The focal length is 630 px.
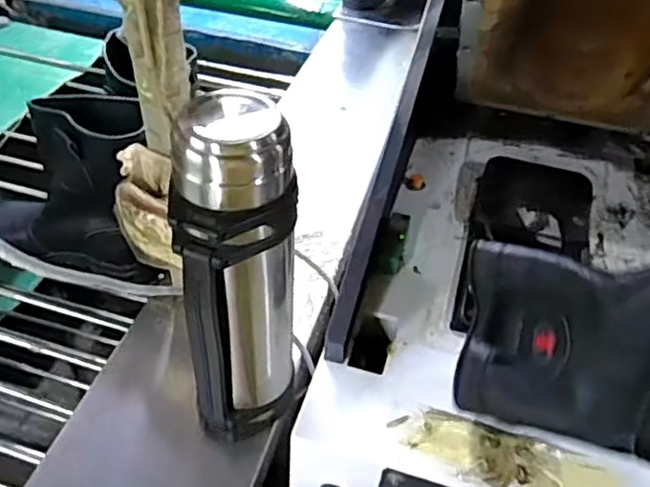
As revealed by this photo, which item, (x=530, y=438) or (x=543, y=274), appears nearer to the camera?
(x=543, y=274)

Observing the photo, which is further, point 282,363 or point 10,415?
point 10,415

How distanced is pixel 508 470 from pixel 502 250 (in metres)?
0.20

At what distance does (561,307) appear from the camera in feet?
1.73

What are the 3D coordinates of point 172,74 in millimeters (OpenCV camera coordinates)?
(-158, -176, 651)

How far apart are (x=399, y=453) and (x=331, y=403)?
0.08m

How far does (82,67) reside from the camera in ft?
4.66

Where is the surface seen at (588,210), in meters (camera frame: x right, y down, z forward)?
(0.346, -0.043, 0.827)

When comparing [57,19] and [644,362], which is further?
[57,19]

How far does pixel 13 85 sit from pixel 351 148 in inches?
29.56

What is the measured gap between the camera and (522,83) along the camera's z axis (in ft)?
2.73

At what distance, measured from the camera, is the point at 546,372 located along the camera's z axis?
528 millimetres

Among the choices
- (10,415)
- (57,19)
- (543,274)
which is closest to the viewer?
(543,274)

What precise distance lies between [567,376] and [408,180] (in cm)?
41.7

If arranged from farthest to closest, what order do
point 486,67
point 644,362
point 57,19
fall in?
point 57,19 → point 486,67 → point 644,362

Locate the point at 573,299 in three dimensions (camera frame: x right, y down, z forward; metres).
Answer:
(0.202, 0.045, 0.512)

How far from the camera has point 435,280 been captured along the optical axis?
29.22 inches

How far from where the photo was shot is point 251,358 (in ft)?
2.28

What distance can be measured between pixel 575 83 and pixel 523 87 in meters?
0.07

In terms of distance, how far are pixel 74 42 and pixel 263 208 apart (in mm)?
1217

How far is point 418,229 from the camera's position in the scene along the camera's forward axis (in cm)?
80.4

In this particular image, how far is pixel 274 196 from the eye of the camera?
1.804ft

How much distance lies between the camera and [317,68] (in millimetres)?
1397
